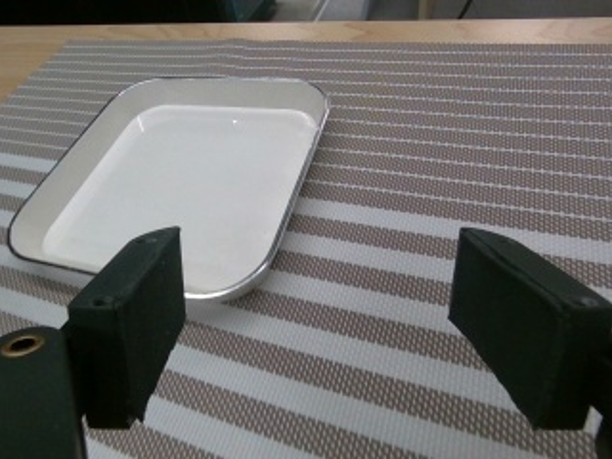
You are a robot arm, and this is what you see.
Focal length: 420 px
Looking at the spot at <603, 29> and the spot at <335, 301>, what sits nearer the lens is the spot at <335, 301>.
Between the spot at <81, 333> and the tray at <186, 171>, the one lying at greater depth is the tray at <186, 171>.
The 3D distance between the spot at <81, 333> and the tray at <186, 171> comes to 191 mm.
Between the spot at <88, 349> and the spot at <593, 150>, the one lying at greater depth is the spot at <593, 150>.
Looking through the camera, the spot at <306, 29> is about 324 mm away.
